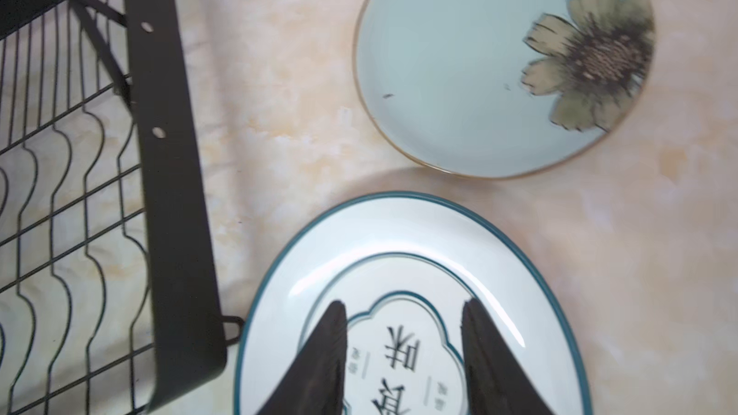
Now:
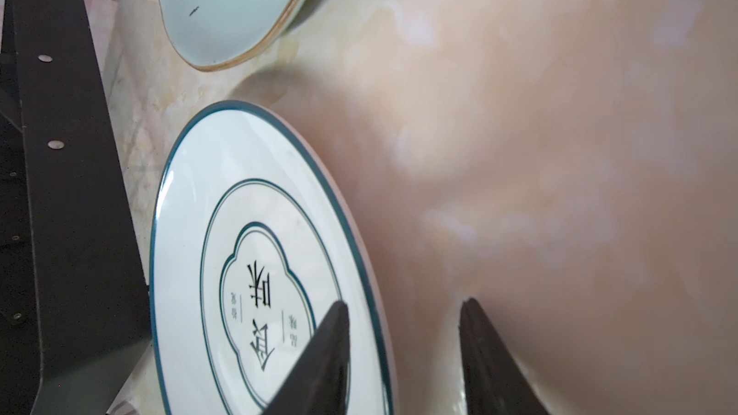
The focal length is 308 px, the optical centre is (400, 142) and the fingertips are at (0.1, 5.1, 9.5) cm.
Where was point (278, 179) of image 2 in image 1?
[458, 269]
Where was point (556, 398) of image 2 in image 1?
out of view
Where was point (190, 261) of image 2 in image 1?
[301, 304]
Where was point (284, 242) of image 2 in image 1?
[447, 319]
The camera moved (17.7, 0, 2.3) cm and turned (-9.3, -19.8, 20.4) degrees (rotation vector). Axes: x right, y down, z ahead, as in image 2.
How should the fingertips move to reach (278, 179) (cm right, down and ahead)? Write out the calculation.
Same point in image 1: (458, 269)
Lens distortion: small
With the camera's turn undone = (458, 269) rotated by (9.3, 19.8, -20.4) degrees = (612, 179)
Disparity in x = 612 - 278 = 334 px
Pixels from centre = 612 - 400 = 212 px
Depth = (focal length × move right - pixels from centre × move ahead) / disparity = (308 × 17.7 - 212 × 2.3) / 334 = (5451.6 - 487.6) / 334 = 4964 / 334 = 14.9 cm
Right of the camera = (x - centre x) × depth / focal length = (278 - 400) × 14.9 / 308 = -5.9 cm
Down from the camera = (y - centre y) × depth / focal length = (179 - 142) × 14.9 / 308 = 1.8 cm
From the fingertips = (right, down, depth) - fingertips = (-5.9, 1.8, 14.9) - (0.1, 5.1, 9.5) = (-6.0, -3.3, 5.4) cm
If I closed now, would that point be between the fingertips? no
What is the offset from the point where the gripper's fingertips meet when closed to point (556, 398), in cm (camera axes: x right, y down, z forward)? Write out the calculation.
Same point in image 1: out of view, so can't triangulate
Estimated depth ≈ 8.8 cm
Right of the camera ≈ 4.5 cm
Down from the camera ≈ 6.8 cm
From the fingertips = (right, down, depth) - fingertips = (4.5, 6.8, 8.8) - (0.1, 5.1, 9.5) = (4.4, 1.7, -0.7) cm
If I closed now, would that point be between the fingertips? maybe
